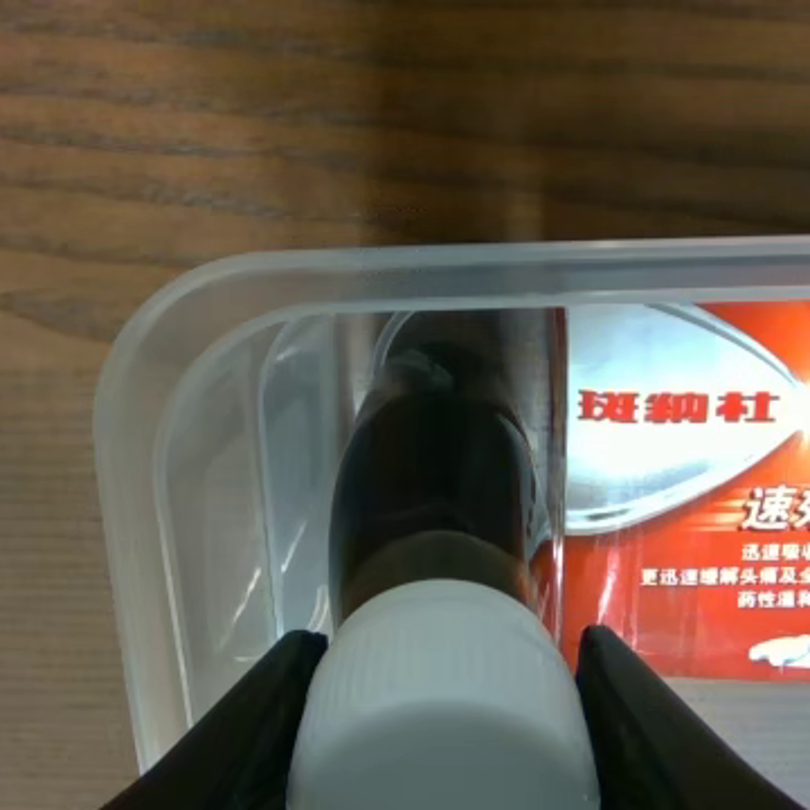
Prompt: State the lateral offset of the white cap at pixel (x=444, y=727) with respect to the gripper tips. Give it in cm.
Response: right: 0.2 centimeters

